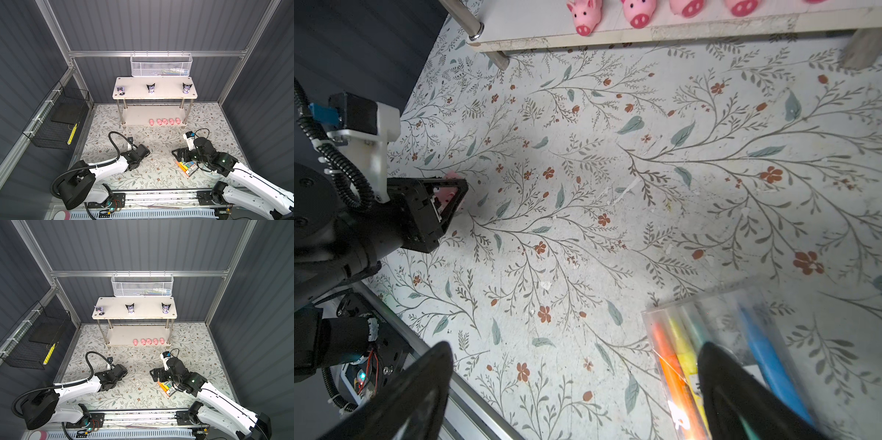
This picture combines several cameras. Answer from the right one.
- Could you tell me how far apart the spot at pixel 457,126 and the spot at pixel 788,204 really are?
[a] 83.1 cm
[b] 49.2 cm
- b
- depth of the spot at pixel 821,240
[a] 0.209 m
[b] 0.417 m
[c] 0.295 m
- a
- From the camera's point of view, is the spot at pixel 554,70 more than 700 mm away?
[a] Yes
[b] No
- b
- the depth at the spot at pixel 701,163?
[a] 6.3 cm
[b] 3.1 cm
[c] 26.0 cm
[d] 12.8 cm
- c
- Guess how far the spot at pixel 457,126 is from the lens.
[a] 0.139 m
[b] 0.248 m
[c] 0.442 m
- c
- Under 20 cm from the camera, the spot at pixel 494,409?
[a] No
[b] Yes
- a
